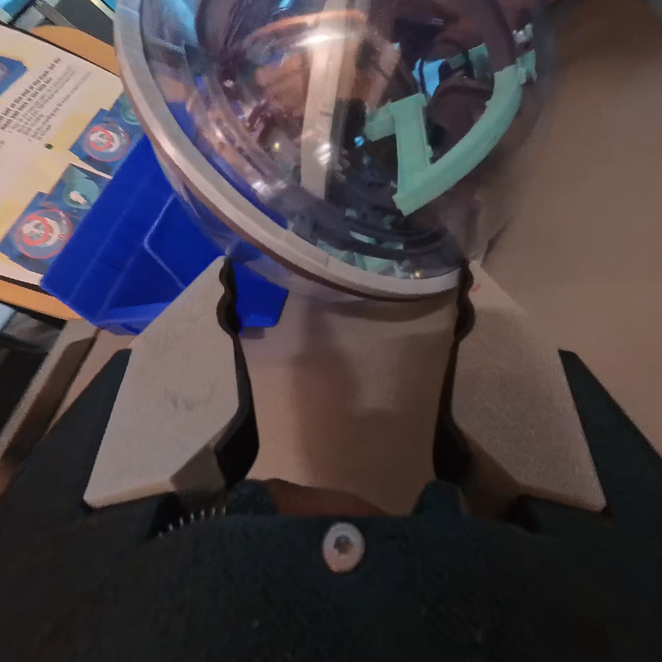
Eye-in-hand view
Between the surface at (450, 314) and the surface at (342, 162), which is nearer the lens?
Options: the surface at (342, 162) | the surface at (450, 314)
the surface at (342, 162)
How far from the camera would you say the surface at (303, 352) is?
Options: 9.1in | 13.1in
9.1in
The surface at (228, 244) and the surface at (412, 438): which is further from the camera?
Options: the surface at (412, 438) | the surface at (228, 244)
the surface at (412, 438)
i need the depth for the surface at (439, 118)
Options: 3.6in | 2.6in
3.6in
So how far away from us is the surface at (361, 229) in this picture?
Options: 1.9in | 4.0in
4.0in
